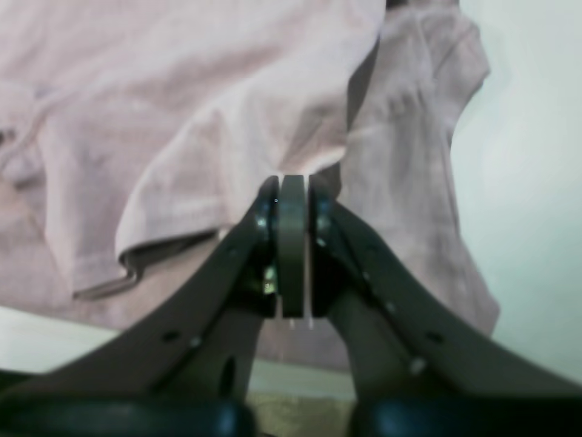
Query: So how far away from us is the spot at (204,307) in this picture?
Result: approx. 2.6 inches
Query: Depth to the spot at (414,130), please.
Result: approx. 6.1 inches
Query: Could you estimate how far the spot at (332,243) is from the camera?
Result: approx. 3.4 inches
Query: I need the actual distance from the spot at (224,319) to the spot at (350,20), not the on-screen one.
Result: approx. 6.2 inches
Query: what's the gap in depth from the spot at (224,319) to the spot at (459,35)
Result: approx. 3.6 inches
Query: What's the length of the vector from the spot at (452,27) to the spot at (414,130)?
Result: approx. 2.2 inches
Query: What depth does the camera see the spot at (350,20) at?
Result: approx. 6.4 inches
Query: Estimate the camera's range to the spot at (452,27).
Result: approx. 6.2 inches
